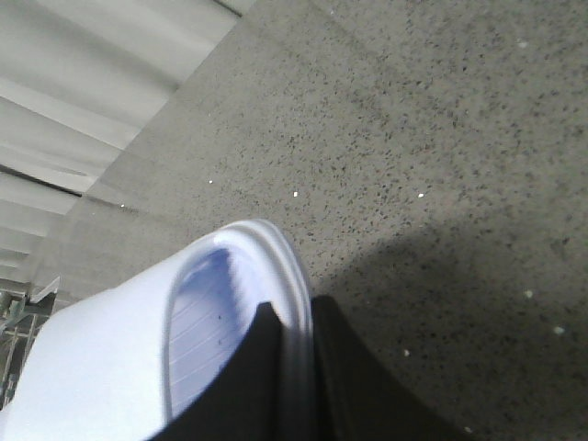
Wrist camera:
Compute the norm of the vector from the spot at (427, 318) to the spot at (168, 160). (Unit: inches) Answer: 18.6 in.
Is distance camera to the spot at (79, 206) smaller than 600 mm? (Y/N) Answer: N.
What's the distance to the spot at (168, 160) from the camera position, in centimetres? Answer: 61.1 cm.
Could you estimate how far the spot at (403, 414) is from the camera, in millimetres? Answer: 66 mm.
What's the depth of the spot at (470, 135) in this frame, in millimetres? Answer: 238 mm.
